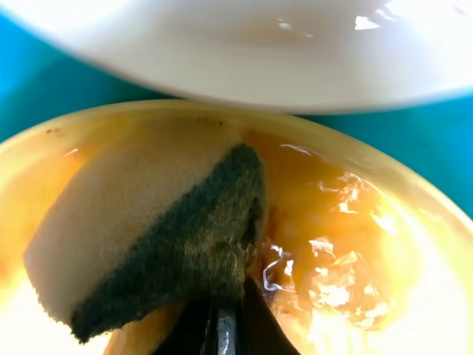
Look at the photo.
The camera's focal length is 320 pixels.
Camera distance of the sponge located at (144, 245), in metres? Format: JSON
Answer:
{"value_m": 0.087}
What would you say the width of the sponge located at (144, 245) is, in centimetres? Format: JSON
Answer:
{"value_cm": 4.8}
